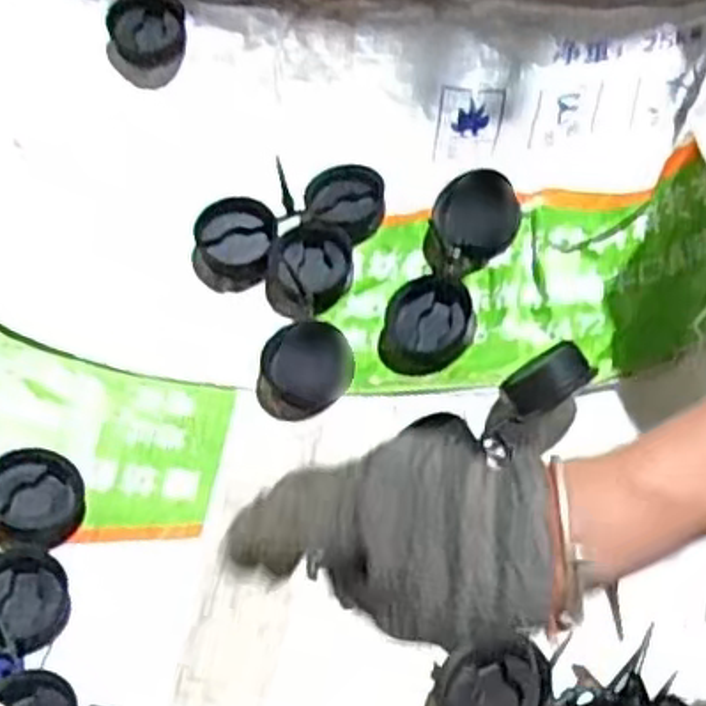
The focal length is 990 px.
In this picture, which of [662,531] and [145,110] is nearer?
[662,531]

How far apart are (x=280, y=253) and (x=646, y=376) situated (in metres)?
0.34

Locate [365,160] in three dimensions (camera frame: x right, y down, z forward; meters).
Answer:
(0.012, -0.180, 0.953)

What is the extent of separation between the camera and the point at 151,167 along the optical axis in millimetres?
943

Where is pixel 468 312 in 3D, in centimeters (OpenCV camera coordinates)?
(9.7, -3.4, 84.1)

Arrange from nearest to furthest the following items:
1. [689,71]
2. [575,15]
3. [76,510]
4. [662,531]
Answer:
1. [662,531]
2. [76,510]
3. [689,71]
4. [575,15]

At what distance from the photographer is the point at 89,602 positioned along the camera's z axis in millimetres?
733

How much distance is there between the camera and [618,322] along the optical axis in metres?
0.81

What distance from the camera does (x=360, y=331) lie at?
863 millimetres

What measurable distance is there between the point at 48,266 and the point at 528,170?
43.3 centimetres

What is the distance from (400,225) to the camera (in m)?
0.92

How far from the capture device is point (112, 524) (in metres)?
0.78

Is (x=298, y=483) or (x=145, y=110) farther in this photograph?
(x=145, y=110)

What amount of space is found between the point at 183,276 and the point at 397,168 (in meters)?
0.23

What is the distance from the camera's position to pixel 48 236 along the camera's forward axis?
888 mm

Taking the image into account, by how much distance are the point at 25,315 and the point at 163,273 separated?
123 mm

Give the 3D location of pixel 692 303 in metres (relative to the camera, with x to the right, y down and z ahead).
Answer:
(0.274, -0.039, 0.801)

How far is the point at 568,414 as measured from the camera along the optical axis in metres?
0.80

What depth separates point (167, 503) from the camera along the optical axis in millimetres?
791

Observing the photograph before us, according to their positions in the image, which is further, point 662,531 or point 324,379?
point 324,379

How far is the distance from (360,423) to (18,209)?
352 millimetres

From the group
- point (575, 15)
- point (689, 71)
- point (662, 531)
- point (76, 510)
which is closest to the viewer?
point (662, 531)

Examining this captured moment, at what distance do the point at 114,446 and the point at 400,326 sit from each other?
0.26 m
